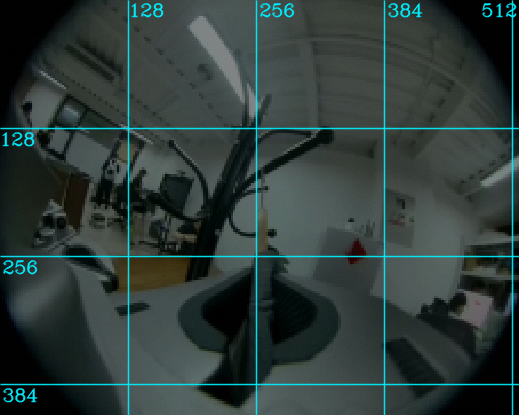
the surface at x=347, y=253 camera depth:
2.6 ft
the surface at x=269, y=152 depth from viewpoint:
6.4 ft
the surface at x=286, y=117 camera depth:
5.0 ft
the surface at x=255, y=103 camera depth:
3.4 ft
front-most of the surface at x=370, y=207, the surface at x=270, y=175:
the surface at x=370, y=207
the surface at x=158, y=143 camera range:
11.0 ft
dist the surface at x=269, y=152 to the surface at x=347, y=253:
5.9 ft
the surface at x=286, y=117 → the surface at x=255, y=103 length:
2.3 ft
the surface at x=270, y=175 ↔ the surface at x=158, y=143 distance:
14.8 ft
